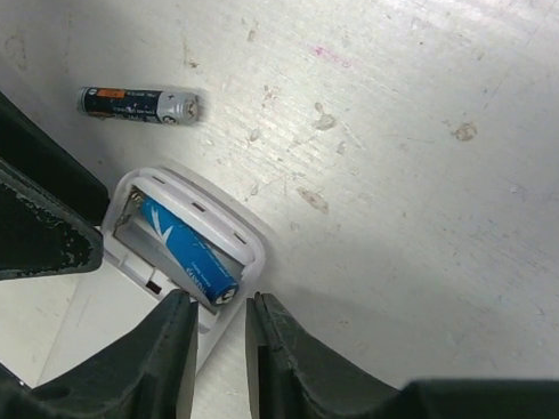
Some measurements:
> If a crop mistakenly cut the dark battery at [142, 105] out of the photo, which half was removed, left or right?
left
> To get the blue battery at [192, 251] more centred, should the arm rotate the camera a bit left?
yes
